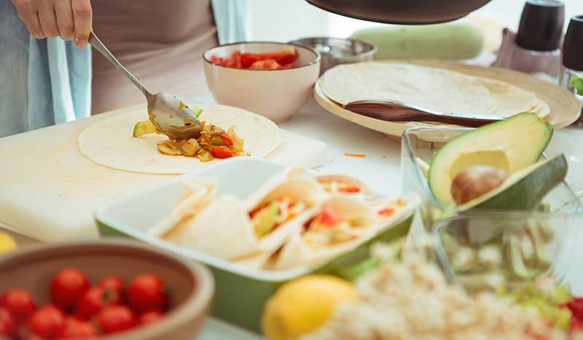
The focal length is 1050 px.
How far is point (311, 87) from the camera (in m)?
1.277
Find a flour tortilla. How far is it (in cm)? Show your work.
Pixel: (426, 88)
Endpoints: (323, 77), (538, 101)
Span in pixels = √((538 - 323)² + (101 - 77)²) = 216 px
True span ≈ 26.4 cm
Depth = focal length × true span / span in pixels = 1050 × 26.4 / 216 = 128.3 cm
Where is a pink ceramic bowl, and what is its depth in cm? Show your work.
Pixel: (264, 82)
Endpoints: (205, 75), (313, 84)
Span in pixels = √((313 - 205)² + (84 - 75)²) = 108 px
True span ≈ 12.9 cm
Depth = focal length × true span / span in pixels = 1050 × 12.9 / 108 = 125.4 cm
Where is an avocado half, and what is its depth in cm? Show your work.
Pixel: (489, 151)
Endpoints: (428, 178), (550, 124)
Span in pixels = √((550 - 428)² + (178 - 124)²) = 133 px
True span ≈ 12.1 cm
Depth = focal length × true span / span in pixels = 1050 × 12.1 / 133 = 95.5 cm
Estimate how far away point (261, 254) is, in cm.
85.3
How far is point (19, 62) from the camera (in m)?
1.413
